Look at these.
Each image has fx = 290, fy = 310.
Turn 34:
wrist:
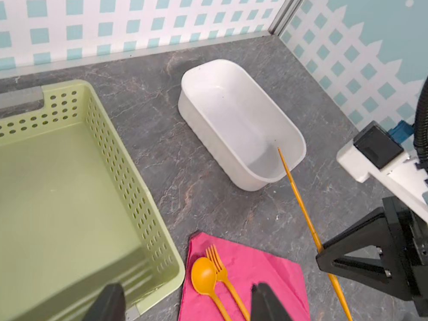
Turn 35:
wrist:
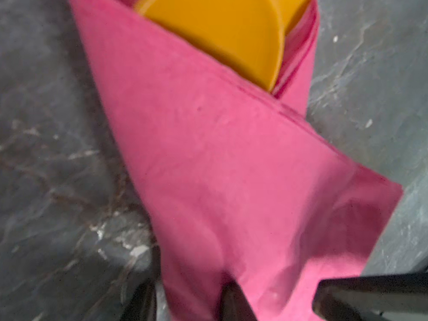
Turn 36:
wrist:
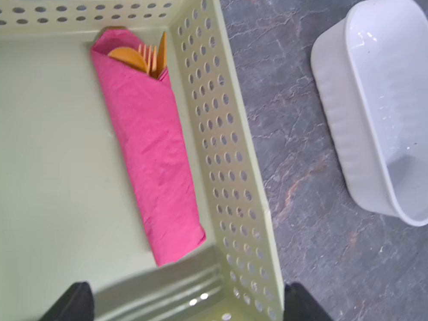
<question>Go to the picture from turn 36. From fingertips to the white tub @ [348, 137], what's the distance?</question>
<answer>Approximately 314 millimetres</answer>
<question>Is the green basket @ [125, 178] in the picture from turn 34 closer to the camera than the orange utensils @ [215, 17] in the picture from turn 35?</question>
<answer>No</answer>
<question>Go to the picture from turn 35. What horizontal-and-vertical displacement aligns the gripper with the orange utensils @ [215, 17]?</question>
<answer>7 millimetres right, 82 millimetres up</answer>
